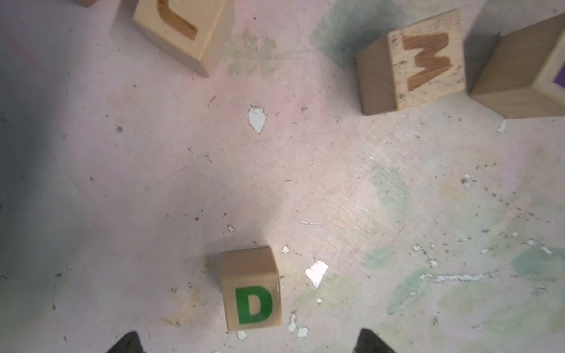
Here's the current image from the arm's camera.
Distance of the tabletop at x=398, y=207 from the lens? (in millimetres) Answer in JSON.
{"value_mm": 152}
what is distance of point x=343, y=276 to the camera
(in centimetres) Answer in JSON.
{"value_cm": 15.3}
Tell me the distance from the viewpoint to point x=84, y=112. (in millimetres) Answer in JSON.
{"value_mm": 112}
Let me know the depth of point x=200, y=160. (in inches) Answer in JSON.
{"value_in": 5.0}
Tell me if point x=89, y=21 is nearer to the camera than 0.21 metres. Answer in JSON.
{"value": true}
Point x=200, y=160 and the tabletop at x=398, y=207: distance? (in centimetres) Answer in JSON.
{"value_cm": 11.6}
